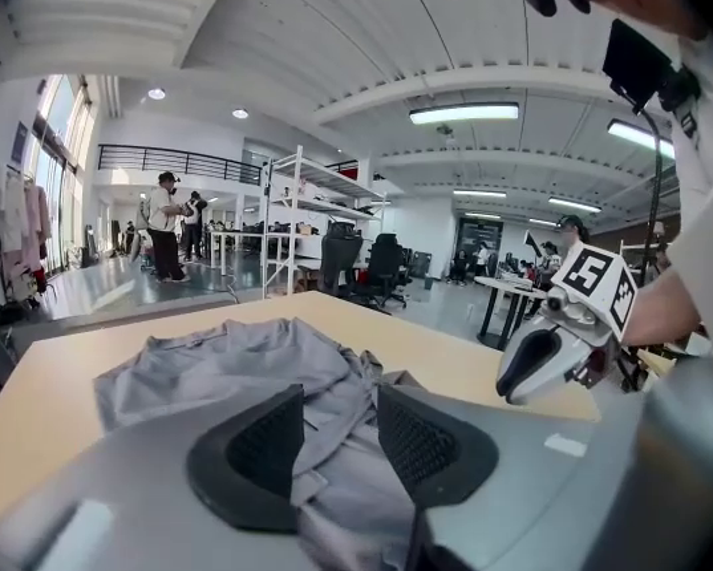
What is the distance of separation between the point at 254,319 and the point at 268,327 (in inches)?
4.40

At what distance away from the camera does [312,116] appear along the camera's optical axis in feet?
7.81

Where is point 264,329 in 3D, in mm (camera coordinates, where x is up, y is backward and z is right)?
(-106, -440, -216)

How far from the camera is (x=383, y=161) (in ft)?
12.59

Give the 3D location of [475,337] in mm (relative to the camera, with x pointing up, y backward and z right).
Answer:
(-689, -2458, 1606)

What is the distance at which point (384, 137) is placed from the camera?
3.05 meters

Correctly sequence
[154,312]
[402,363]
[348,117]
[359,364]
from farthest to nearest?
1. [348,117]
2. [154,312]
3. [402,363]
4. [359,364]

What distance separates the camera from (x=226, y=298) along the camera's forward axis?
2135mm

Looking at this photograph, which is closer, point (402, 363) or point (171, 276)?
point (402, 363)

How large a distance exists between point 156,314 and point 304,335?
219.4cm

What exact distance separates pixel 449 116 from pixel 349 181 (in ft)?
4.89

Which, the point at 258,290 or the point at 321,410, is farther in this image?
the point at 258,290

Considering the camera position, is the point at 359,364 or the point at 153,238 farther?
the point at 153,238

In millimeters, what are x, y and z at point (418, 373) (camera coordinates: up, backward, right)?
(-178, -381, 129)

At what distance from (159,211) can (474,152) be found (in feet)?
16.20

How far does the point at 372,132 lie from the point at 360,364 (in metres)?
3.75

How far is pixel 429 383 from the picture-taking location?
1.158 feet

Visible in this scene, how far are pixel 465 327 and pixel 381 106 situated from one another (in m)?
3.33

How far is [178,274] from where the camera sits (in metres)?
2.42

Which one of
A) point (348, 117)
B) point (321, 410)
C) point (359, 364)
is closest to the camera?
point (321, 410)

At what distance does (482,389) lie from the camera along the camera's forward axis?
33.8 centimetres

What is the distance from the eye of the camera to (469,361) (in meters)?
0.44

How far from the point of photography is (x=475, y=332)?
2627 mm
